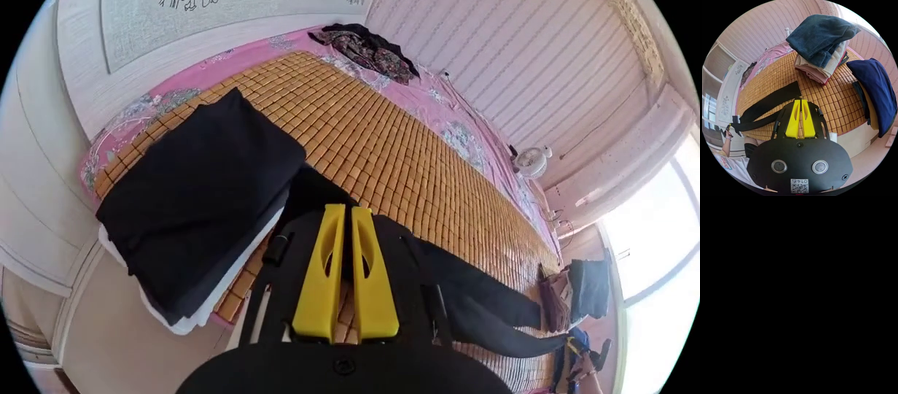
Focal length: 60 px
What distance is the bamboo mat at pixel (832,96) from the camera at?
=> 23.2cm.
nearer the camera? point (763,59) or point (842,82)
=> Point (842,82).
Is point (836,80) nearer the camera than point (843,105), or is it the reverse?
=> Point (843,105).
